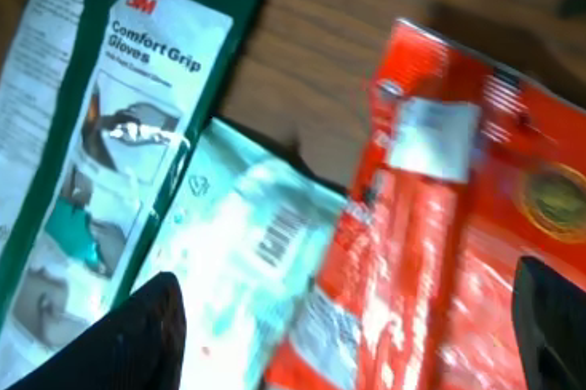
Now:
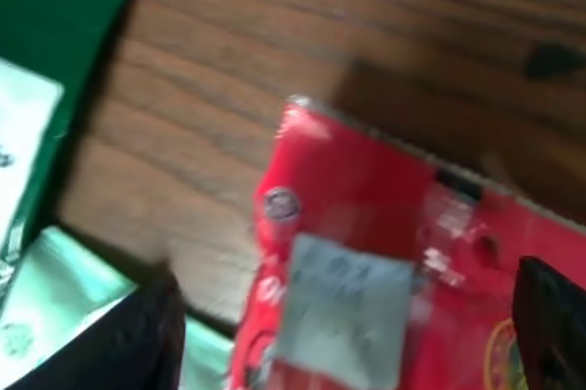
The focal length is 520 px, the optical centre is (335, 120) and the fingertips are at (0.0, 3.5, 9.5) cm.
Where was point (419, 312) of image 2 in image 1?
[477, 154]
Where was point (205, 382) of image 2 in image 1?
[325, 216]
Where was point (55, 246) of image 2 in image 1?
[220, 129]
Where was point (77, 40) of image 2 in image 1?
out of view
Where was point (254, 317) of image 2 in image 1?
[370, 156]
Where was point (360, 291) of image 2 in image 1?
[446, 123]
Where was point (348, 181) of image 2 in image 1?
[434, 73]
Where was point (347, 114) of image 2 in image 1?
[434, 30]
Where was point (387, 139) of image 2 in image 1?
[460, 46]
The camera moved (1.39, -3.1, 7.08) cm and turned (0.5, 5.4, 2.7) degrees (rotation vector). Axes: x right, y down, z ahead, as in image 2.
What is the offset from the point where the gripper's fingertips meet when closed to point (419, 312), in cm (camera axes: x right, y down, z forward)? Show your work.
In image 1: (477, 154)
Lens distortion: small
Without the rotation = (477, 154) rotated by (-0.5, -5.4, -2.7) degrees = (427, 152)
Disparity in y = 152 - 312 = -160 px
Pixels from centre = 152 - 120 = 32 px
Depth = (focal length * move down - pixels from centre * move ahead) / disparity = (520 * (-3.1) - 32 * 7.08) / (-160) = (-1612 - 226.56) / (-160) = -1838.56 / (-160) = 11.5 cm
Right of the camera = (x - centre x) * depth / focal length = (419 - 335) * 11.5 / 520 = 1.9 cm
Down from the camera = (y - centre y) * depth / focal length = (312 - 120) * 11.5 / 520 = 4.2 cm
Offset = (right, down, depth) - fingertips = (1.9, 4.2, 11.5) - (0.0, 3.5, 9.5) = (1.9, 0.7, 2.0) cm
Between the fingers? no
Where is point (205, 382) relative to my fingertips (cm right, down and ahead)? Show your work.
In image 1: (325, 216)
Lens distortion: small
Without the rotation = (325, 216) rotated by (-0.5, -5.4, -2.7) degrees = (280, 223)
Disparity in y = 223 - 382 = -159 px
Pixels from centre = 223 - 120 = 103 px
Depth = (focal length * move down - pixels from centre * move ahead) / disparity = (520 * (-3.1) - 103 * 7.08) / (-159) = (-1612 - 729.24) / (-159) = -2341.24 / (-159) = 14.7 cm
Right of the camera = (x - centre x) * depth / focal length = (205 - 335) * 14.7 / 520 = -3.7 cm
Down from the camera = (y - centre y) * depth / focal length = (382 - 120) * 14.7 / 520 = 7.4 cm
Offset = (right, down, depth) - fingertips = (-3.7, 7.4, 14.7) - (0.0, 3.5, 9.5) = (-3.7, 3.9, 5.2) cm
Between the fingers? no
